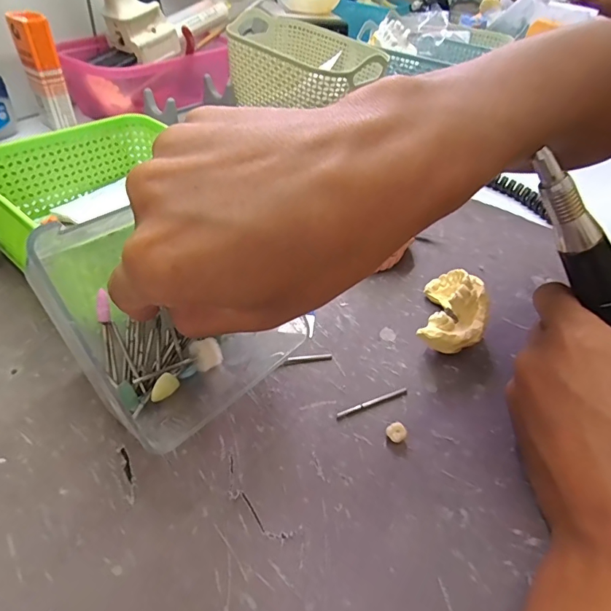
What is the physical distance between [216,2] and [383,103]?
516 millimetres

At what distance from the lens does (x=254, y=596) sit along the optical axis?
0.548ft

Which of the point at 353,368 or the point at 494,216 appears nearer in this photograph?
the point at 353,368

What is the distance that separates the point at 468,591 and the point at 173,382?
156mm

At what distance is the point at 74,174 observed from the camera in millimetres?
321

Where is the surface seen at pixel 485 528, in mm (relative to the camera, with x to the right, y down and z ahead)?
(80, 99, 194)

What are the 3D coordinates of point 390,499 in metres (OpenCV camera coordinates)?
(0.039, 0.089, 0.200)

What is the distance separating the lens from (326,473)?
0.675 feet

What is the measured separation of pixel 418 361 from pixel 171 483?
0.496 feet

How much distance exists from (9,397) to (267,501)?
140 millimetres

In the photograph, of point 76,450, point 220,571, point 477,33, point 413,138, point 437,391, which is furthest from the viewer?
point 477,33

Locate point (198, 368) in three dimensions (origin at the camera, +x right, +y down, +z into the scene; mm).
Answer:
(-55, 33, 226)

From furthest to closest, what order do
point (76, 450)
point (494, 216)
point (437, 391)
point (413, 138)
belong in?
point (494, 216) → point (437, 391) → point (76, 450) → point (413, 138)

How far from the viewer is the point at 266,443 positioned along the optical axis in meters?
0.214

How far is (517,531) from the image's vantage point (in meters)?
0.194

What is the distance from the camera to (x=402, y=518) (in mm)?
194

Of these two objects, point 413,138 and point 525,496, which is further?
point 525,496

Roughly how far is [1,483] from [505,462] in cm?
23.3

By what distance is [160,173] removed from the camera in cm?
14.2

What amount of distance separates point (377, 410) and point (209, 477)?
9.1 cm

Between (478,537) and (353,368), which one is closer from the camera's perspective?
(478,537)

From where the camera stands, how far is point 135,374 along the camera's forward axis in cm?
21.6

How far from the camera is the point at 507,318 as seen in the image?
0.297m
